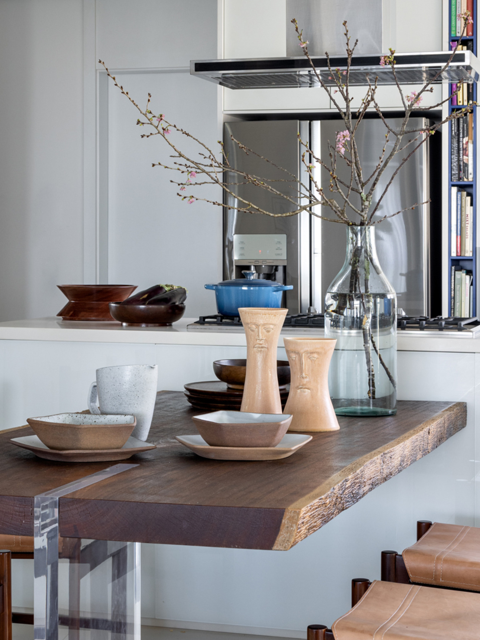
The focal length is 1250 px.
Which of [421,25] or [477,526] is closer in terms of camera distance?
[477,526]

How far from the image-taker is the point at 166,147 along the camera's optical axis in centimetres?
639

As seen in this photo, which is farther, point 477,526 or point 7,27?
point 7,27

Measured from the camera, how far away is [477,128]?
5520 mm

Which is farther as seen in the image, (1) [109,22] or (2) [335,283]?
(1) [109,22]

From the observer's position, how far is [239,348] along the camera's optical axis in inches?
140

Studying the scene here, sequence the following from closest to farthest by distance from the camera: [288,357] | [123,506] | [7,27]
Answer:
[123,506], [288,357], [7,27]

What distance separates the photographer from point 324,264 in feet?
18.2

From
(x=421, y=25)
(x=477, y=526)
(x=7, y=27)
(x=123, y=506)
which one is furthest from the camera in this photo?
(x=7, y=27)

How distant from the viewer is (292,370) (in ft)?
8.98

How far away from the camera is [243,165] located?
557cm

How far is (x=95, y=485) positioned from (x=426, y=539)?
1033 mm

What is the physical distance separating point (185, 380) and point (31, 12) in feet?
11.4

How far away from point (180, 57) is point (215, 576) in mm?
3370

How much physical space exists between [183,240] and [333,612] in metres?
3.14

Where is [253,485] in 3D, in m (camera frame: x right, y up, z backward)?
(0.02, -0.27, -2.05)

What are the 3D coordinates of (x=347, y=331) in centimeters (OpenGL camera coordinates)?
(25, -3, -298)

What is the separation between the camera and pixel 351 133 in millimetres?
2945

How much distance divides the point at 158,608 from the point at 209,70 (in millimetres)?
1691

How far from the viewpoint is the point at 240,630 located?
3.60m

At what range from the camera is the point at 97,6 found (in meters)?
6.37

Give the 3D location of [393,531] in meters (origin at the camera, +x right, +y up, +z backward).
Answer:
(0.42, -0.59, -3.47)

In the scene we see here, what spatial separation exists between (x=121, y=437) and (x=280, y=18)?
372 cm
